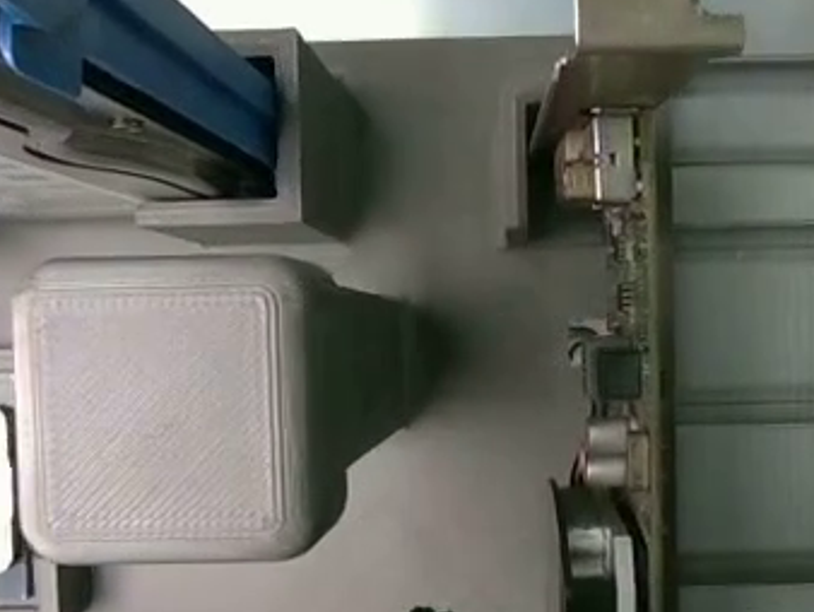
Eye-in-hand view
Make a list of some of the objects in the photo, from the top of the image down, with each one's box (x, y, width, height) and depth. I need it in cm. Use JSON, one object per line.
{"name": "gray plastic block", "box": [135, 31, 233, 217], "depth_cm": 19.8}
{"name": "gray plastic block", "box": [12, 255, 409, 311], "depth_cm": 8.5}

